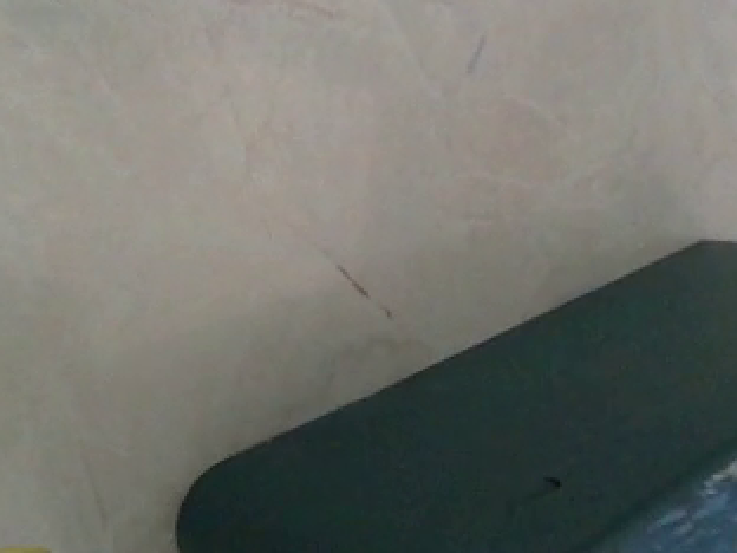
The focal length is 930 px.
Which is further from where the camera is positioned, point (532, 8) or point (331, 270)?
point (532, 8)

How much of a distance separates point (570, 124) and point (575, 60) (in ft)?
0.049

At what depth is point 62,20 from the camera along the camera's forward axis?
0.147 m

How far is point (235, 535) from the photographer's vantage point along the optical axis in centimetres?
14.9

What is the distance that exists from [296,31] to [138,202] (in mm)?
44

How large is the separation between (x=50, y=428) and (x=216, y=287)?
0.119 ft

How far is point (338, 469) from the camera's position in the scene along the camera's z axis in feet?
0.514

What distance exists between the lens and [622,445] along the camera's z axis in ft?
0.463

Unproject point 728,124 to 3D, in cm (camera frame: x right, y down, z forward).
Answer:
(10.0, -4.2, 25.1)

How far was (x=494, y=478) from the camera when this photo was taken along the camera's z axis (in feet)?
0.460

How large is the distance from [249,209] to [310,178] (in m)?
0.014

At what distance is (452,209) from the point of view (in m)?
0.197

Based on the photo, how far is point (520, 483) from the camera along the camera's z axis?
0.137 meters

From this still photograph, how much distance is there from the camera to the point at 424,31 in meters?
0.188

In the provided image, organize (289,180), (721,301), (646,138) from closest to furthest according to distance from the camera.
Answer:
(289,180)
(721,301)
(646,138)

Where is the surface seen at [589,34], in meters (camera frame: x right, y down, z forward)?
(0.052, -0.057, 0.216)

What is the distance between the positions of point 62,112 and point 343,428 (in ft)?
0.243

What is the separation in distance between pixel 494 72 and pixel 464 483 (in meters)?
0.097

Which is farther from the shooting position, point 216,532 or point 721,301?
point 721,301

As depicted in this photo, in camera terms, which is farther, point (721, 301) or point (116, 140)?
point (721, 301)

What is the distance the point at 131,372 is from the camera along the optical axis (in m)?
0.160

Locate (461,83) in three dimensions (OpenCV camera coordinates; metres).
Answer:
(0.020, -0.041, 0.195)

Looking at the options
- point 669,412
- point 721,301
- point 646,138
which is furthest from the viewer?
point 646,138
